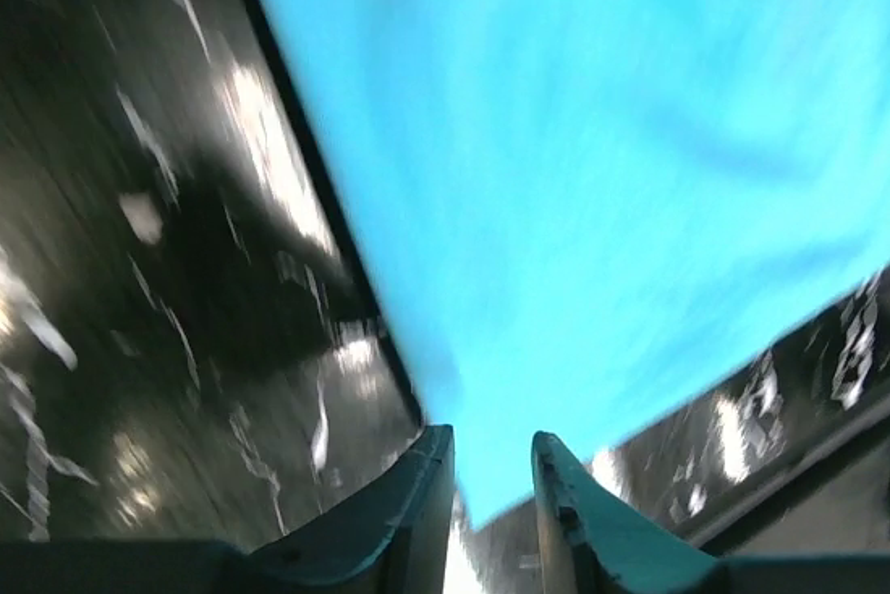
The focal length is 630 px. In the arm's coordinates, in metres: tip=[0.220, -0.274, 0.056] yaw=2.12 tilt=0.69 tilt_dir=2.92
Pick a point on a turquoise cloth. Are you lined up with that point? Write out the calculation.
Turquoise cloth: at (607, 178)
Where the gripper would land, going straight down: (430, 391)
Offset right in the image: about 0.056 m
Offset up in the image: about 0.056 m
Image right, in the arm's axes = (cos(yaw), sin(yaw)) = (cos(2.12), sin(2.12)) = (-0.522, 0.853)
Image up, in the arm's axes = (-sin(yaw), cos(yaw)) = (-0.853, -0.522)
Move = offset right * image right + offset up * image up = 0.056 * (-0.522, 0.853) + 0.056 * (-0.853, -0.522) = (-0.077, 0.019) m
Target = tip + move = (0.220, -0.274) + (-0.077, 0.019) = (0.143, -0.255) m
Length of the move = sqrt((-0.077)^2 + 0.019^2) = 0.079 m
Lined up (within 0.02 m)? 0.079 >= 0.02, so no
